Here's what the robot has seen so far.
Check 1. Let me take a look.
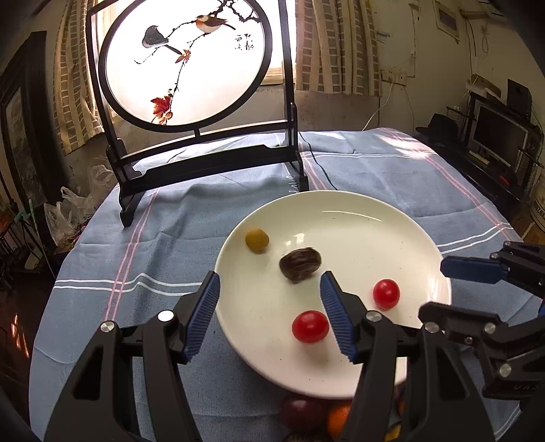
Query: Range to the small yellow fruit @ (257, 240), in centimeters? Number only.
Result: 23.8
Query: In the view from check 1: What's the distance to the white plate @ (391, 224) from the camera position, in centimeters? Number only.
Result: 24.8
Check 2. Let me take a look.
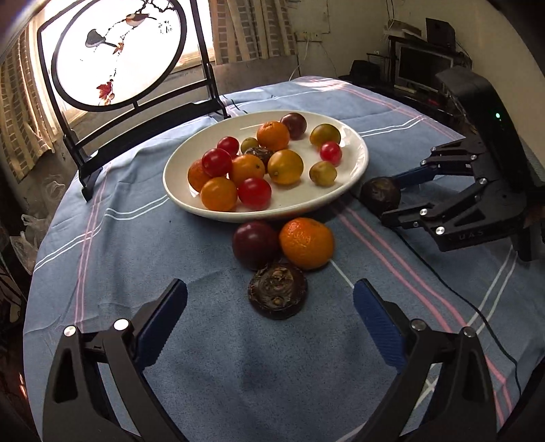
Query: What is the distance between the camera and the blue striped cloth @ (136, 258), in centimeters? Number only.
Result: 18.6
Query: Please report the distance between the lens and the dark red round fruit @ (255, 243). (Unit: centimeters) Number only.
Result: 15.1
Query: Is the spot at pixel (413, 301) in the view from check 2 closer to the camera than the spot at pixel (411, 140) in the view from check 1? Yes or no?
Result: yes
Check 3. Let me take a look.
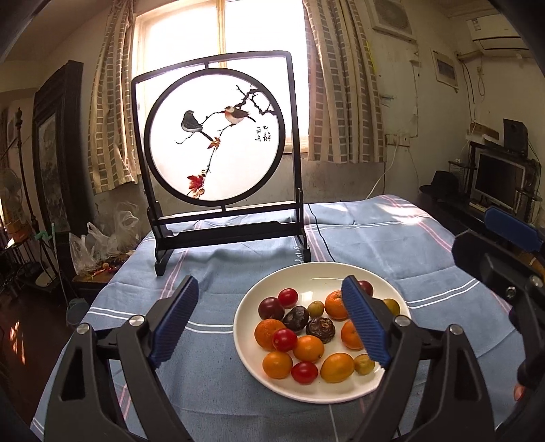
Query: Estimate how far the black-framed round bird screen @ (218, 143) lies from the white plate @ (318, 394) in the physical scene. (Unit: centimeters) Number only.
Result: 45.4
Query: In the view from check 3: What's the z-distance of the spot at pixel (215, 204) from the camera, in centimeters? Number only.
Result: 45.0
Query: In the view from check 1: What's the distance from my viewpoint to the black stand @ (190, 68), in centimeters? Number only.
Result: 25.3
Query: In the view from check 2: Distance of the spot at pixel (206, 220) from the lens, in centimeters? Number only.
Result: 21.0
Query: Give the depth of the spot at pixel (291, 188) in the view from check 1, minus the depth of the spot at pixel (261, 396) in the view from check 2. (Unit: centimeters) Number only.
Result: 27.2
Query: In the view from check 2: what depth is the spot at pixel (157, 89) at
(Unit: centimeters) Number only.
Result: 79.2
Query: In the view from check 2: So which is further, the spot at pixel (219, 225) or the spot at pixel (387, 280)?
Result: spot at pixel (219, 225)
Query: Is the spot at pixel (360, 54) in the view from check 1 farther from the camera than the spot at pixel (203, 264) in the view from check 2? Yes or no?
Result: yes
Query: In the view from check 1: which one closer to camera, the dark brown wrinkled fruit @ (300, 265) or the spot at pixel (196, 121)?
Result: dark brown wrinkled fruit @ (300, 265)
